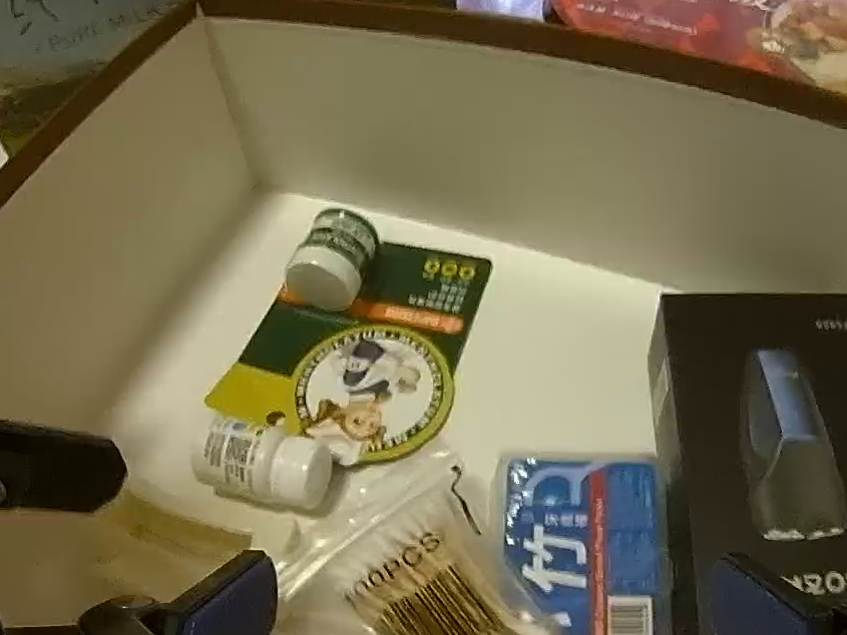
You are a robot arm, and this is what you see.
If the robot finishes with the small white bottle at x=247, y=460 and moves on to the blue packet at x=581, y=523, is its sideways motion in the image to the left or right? right
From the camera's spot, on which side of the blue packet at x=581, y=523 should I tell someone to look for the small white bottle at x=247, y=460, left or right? left
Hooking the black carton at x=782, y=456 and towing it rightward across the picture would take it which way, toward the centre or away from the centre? away from the centre
